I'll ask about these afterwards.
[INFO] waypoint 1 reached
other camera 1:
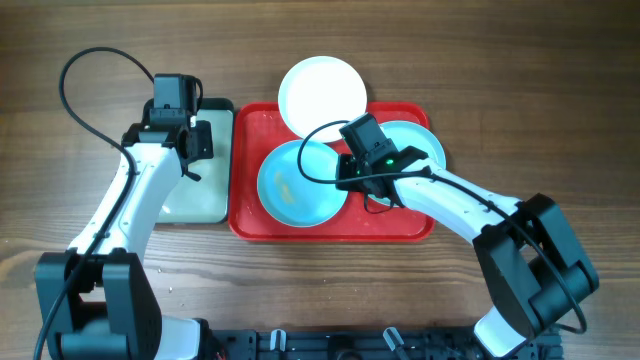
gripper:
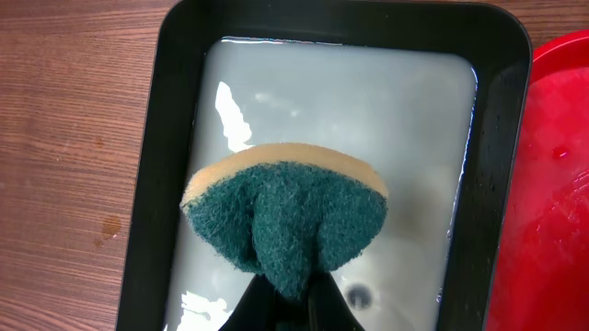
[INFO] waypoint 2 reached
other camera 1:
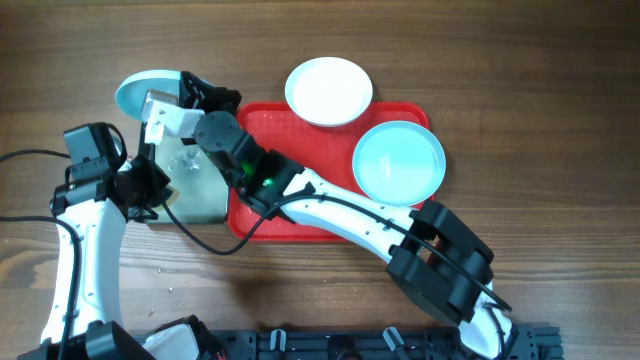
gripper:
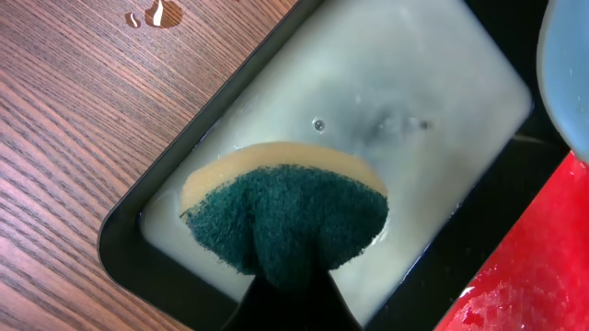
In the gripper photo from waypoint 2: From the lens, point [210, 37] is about 6.8 inches away.
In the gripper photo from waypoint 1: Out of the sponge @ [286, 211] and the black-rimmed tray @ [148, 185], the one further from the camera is the black-rimmed tray.
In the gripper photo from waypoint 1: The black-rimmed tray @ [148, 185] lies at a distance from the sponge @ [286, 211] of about 5.2 inches.
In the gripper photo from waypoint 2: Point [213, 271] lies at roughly 7.3 inches from the camera.
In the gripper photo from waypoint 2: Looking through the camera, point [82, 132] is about 6.4 inches away.
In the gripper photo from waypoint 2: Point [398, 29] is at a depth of 7.8 inches.
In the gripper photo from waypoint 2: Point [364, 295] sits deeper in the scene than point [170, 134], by 1.6 inches.
